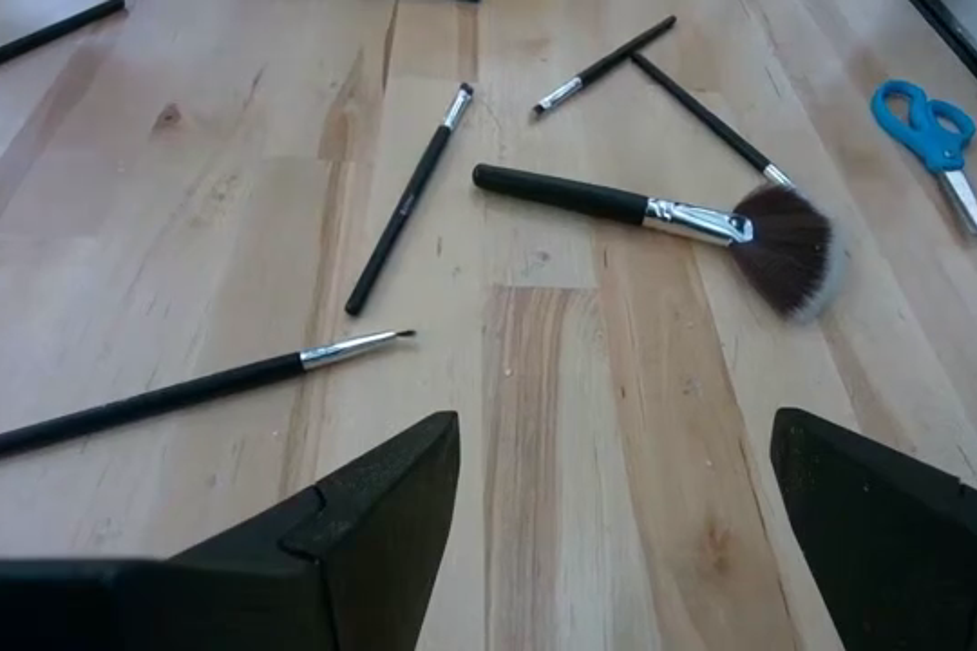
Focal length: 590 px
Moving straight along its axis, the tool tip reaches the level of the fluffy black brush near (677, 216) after 14 cm.
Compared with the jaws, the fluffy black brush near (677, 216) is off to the right.
